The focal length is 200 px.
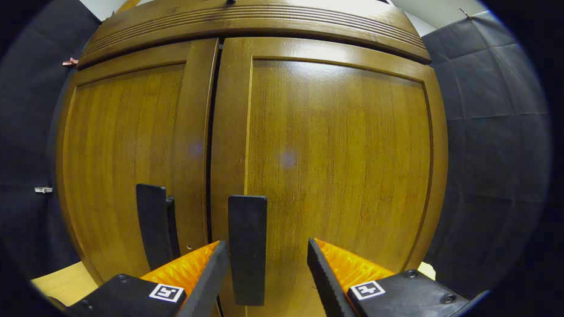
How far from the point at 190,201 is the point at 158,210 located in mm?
41

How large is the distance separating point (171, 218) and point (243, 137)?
0.116 meters

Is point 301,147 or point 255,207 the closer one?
point 255,207

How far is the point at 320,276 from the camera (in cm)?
9.8

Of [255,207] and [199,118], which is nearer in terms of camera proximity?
[255,207]

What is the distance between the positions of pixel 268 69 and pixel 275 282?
0.255 m

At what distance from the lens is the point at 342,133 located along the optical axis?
176 millimetres

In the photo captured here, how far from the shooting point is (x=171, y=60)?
164 mm

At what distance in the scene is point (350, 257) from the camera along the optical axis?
0.107 m

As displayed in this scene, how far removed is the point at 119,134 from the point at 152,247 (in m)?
0.144

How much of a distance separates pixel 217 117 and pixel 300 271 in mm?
200

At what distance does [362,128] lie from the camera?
17.7 centimetres

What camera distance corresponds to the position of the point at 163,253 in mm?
132

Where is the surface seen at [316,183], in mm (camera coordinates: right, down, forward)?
(32, 26, 175)

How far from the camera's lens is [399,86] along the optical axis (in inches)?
7.09

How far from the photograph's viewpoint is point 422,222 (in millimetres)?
184

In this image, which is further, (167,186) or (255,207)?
(167,186)

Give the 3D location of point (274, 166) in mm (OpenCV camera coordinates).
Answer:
(-7, 8, 173)

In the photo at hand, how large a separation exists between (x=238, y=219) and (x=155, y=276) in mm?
80

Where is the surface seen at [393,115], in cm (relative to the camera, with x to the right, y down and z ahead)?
(12.0, -5.1, 18.0)

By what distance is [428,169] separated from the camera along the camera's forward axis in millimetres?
183
